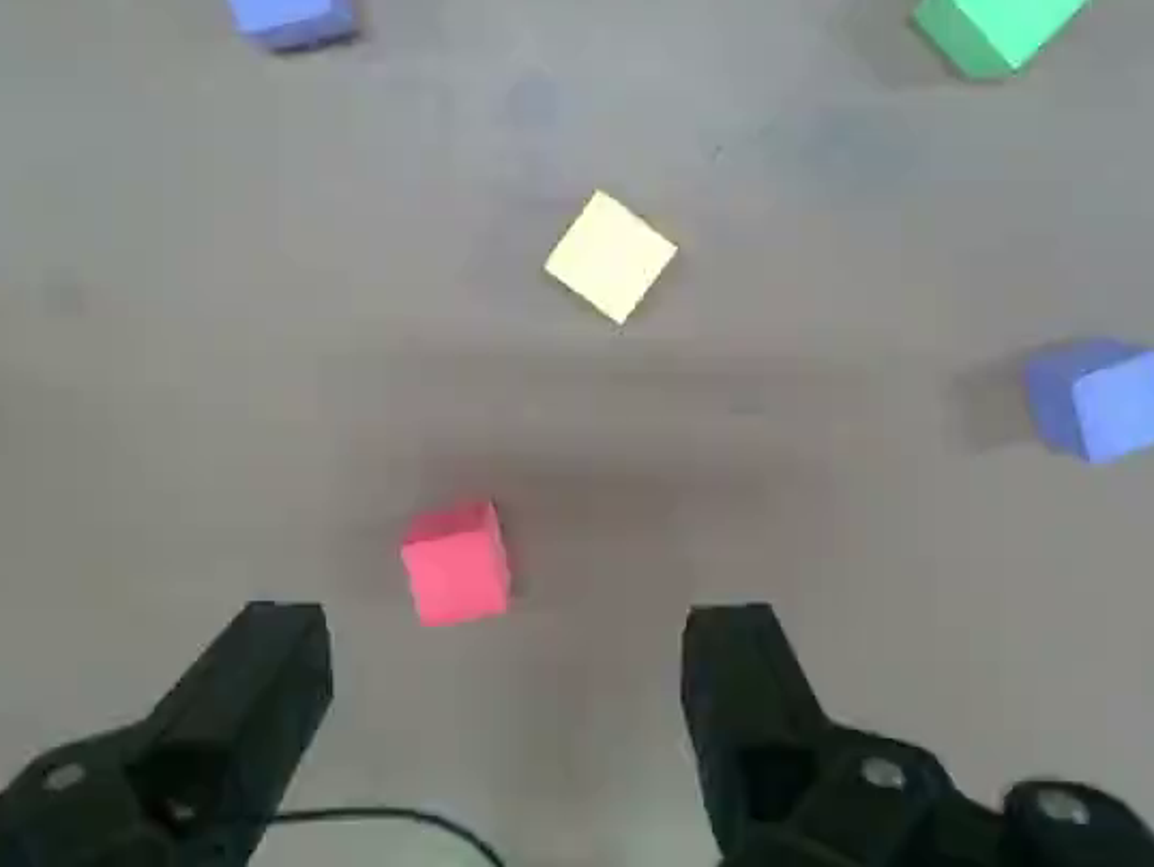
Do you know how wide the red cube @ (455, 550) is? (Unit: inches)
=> 2.6
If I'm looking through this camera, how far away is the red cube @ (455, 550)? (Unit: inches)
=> 22.1
